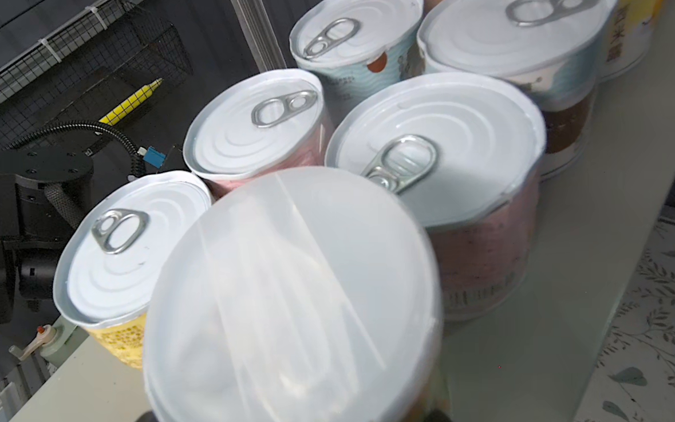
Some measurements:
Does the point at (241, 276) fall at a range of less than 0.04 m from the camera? No.
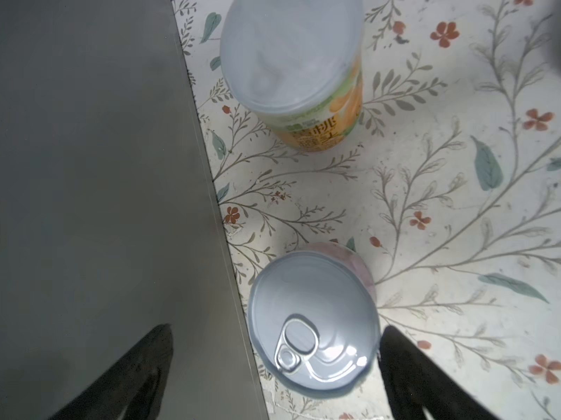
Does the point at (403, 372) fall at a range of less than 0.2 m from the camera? Yes.
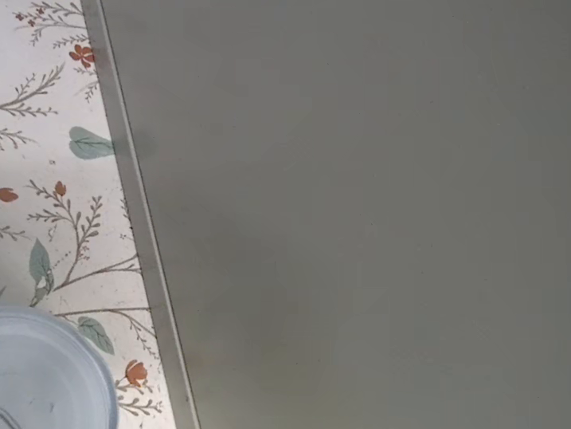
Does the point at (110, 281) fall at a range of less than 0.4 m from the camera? Yes.
